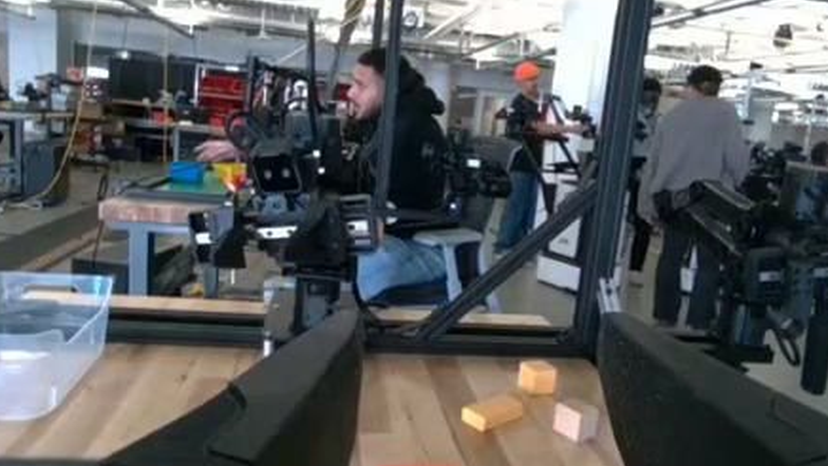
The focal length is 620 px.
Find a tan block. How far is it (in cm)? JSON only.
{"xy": [500, 409], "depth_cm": 61.9}
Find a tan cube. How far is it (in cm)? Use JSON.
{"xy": [538, 373], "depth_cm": 69.1}
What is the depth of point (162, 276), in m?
2.024
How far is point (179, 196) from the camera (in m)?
1.801
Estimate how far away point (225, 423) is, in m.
0.065
